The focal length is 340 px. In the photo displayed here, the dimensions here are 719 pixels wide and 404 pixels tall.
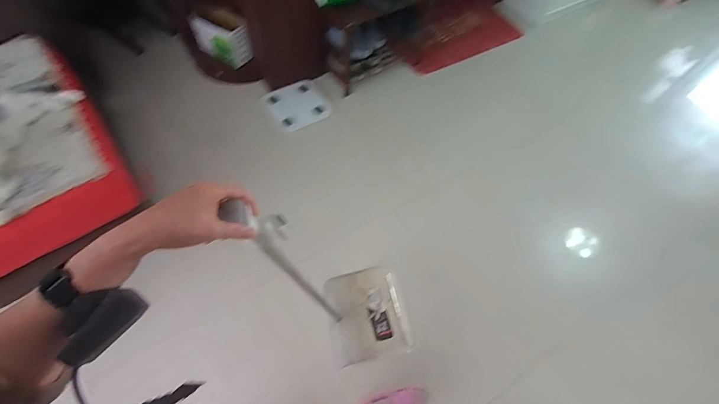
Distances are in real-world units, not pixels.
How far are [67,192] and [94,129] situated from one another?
25.4cm

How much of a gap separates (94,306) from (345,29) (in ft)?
5.282

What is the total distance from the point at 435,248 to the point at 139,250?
1634 millimetres

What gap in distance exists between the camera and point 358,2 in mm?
1567

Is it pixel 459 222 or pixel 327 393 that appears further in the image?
pixel 459 222

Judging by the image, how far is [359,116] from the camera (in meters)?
1.895

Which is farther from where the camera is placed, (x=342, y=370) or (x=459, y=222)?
(x=459, y=222)

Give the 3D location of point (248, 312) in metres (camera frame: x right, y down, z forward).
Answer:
(-0.323, 0.323, 1.002)

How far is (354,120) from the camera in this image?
6.216 feet

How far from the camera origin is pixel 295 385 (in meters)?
0.991

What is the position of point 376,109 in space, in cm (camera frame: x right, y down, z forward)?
(9.4, -51.6, 191.7)

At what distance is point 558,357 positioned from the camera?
4.055ft

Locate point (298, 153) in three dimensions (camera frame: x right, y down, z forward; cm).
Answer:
(-33.1, -26.4, 185.8)

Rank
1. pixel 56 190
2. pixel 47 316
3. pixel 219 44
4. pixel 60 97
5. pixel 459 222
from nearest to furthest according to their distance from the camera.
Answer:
1. pixel 47 316
2. pixel 56 190
3. pixel 60 97
4. pixel 219 44
5. pixel 459 222

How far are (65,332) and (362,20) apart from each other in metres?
1.616

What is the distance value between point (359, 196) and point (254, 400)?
1247 millimetres

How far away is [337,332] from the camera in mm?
1021

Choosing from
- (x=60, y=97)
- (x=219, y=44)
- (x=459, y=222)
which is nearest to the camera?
(x=60, y=97)

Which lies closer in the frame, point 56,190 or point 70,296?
point 70,296

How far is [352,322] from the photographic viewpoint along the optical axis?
40.02 inches

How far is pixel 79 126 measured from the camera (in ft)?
3.644

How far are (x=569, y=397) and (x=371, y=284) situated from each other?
2.561ft

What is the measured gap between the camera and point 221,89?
70.11 inches
